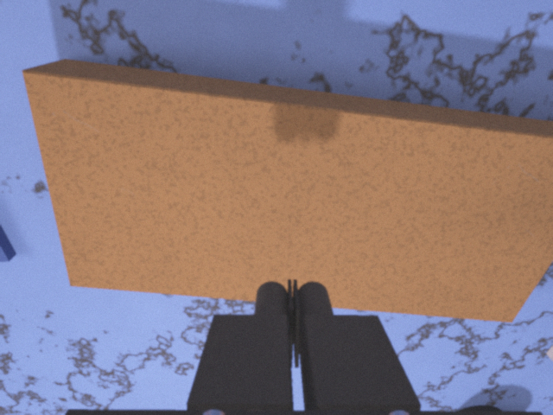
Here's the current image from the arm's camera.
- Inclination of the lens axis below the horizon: 60 degrees
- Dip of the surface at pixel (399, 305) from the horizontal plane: 0 degrees
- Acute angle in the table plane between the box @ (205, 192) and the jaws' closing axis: 7 degrees
